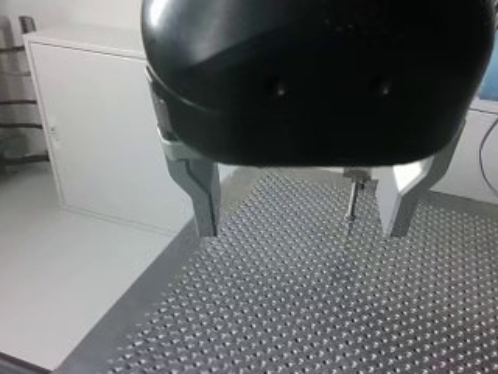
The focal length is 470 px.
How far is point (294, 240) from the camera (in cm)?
76.6
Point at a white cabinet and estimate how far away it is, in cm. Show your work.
Pixel: (101, 133)
Edge pixels: (72, 27), (132, 224)
Size in the image = √((132 - 72)² + (224 - 27)²) = 206 px
True size ≈ 75.8 cm
Distance from the camera = focal length · true size / size in the image = 470 · 75.8 / 206 = 172.9 cm
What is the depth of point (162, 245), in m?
1.873
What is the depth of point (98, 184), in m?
1.868
